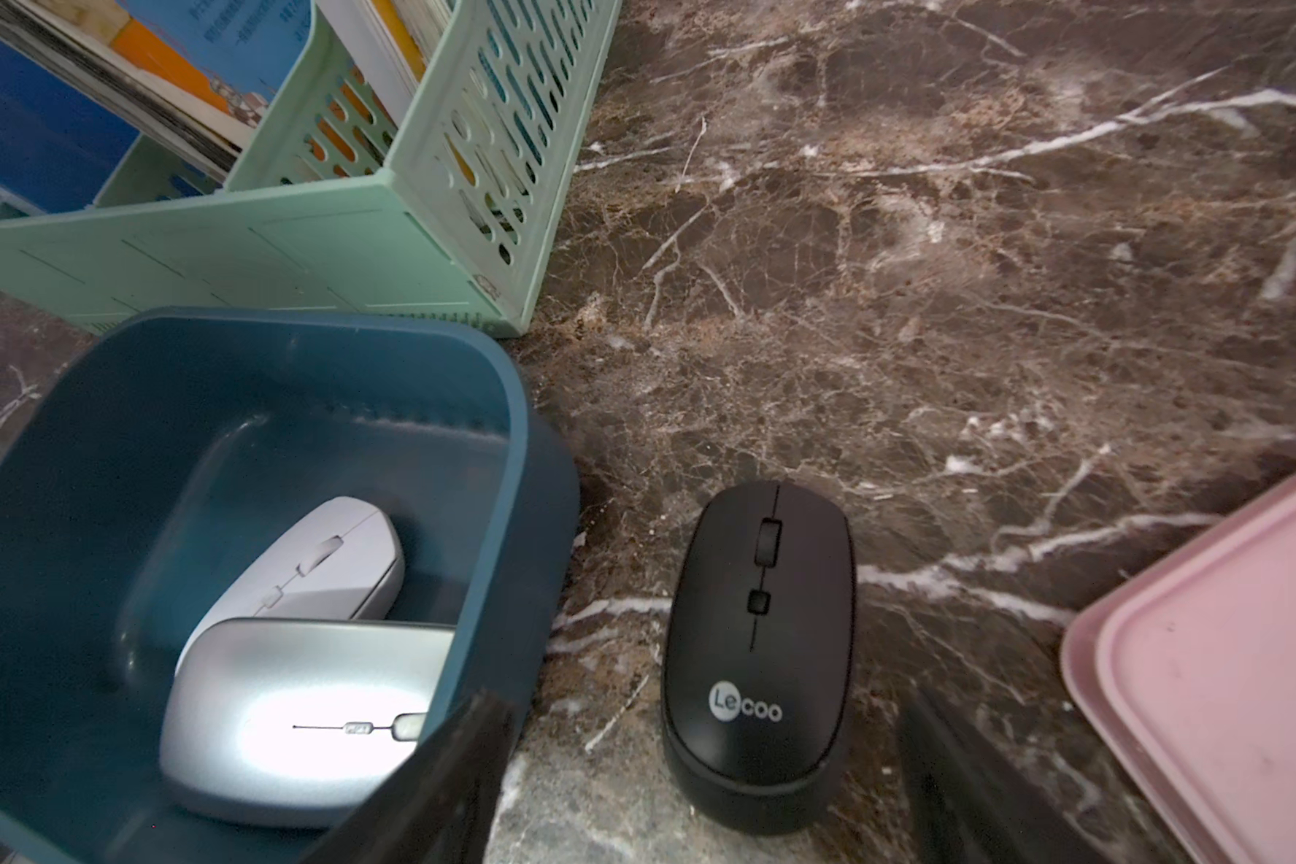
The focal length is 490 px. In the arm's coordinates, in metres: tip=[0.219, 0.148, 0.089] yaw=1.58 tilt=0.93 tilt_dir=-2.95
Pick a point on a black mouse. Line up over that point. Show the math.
Black mouse: at (761, 633)
Spot straight below the gripper: (739, 711)
Offset right in the picture ≈ 0.007 m
Offset up in the picture ≈ 0.019 m
Picture right, in the arm's axes = (cos(yaw), sin(yaw)) = (cos(1.58), sin(1.58)) = (-0.009, 1.000)
Picture up, in the arm's axes = (-sin(yaw), cos(yaw)) = (-1.000, -0.009)
Move = offset right * picture right + offset up * picture up = 0.007 * (-0.009, 1.000) + 0.019 * (-1.000, -0.009) = (-0.019, 0.007) m
Goal = tip + move = (0.219, 0.148) + (-0.019, 0.007) = (0.200, 0.155) m
Length of the move = sqrt((-0.019)^2 + 0.007^2) = 0.02025 m
Lined up before moving (within 0.02 m)? 0.02025 >= 0.02, so no
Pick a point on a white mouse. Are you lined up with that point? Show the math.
White mouse: at (328, 573)
Spot straight below the gripper: (739, 711)
Offset right in the picture ≈ -0.160 m
Offset up in the picture ≈ 0.041 m
Picture right, in the arm's axes = (cos(yaw), sin(yaw)) = (cos(1.58), sin(1.58)) = (-0.009, 1.000)
Picture up, in the arm's axes = (-sin(yaw), cos(yaw)) = (-1.000, -0.009)
Move = offset right * picture right + offset up * picture up = -0.160 * (-0.009, 1.000) + 0.041 * (-1.000, -0.009) = (-0.040, -0.160) m
Goal = tip + move = (0.219, 0.148) + (-0.040, -0.160) = (0.179, -0.012) m
Length of the move = sqrt((-0.040)^2 + (-0.160)^2) = 0.165 m
Lined up (within 0.02 m)? 0.165 >= 0.02, so no
